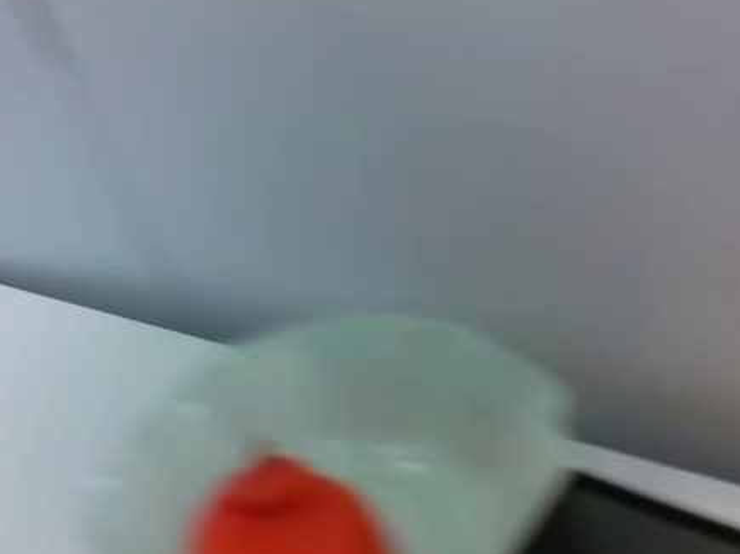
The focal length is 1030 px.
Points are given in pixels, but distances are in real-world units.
Work out how far the spot at (111,427) is from the spot at (125,196).
5.5 inches
Work out how far the spot at (310,486) is from the spot at (218,75).
8.4 inches
Work out how far the spot at (592,141) is from the spot at (570,257).
2.5 inches
